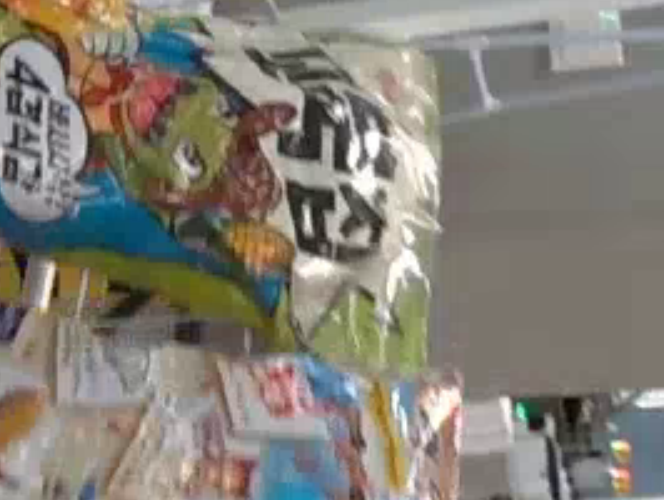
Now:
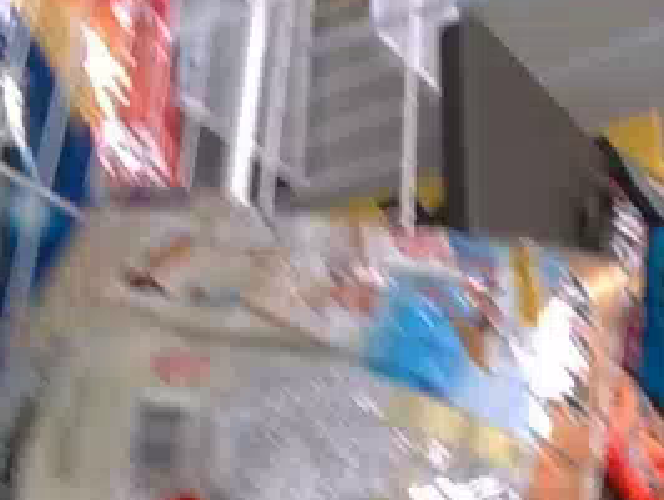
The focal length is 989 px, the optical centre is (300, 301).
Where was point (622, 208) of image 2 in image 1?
hidden
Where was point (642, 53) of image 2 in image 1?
hidden
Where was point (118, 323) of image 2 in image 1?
out of view
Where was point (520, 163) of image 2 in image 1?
hidden
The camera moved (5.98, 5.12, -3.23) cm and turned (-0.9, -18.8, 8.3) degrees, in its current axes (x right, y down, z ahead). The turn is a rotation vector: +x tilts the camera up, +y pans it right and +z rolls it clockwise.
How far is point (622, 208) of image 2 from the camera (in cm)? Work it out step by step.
In image 1: hidden, so can't triangulate
Estimated depth ≈ 135.6 cm
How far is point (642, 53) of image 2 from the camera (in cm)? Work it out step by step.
In image 1: hidden, so can't triangulate
Estimated depth ≈ 159.9 cm
